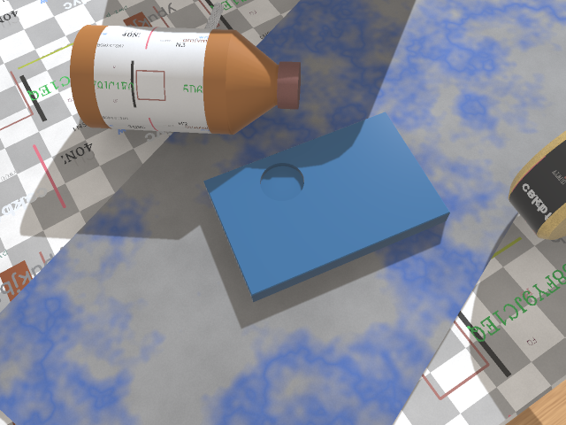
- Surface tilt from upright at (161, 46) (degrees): 87
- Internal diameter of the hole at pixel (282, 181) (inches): 1.1
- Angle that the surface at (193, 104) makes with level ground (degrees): 65
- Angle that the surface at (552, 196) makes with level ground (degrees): 67
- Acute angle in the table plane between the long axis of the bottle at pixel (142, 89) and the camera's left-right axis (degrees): 5
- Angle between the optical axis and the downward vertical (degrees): 27
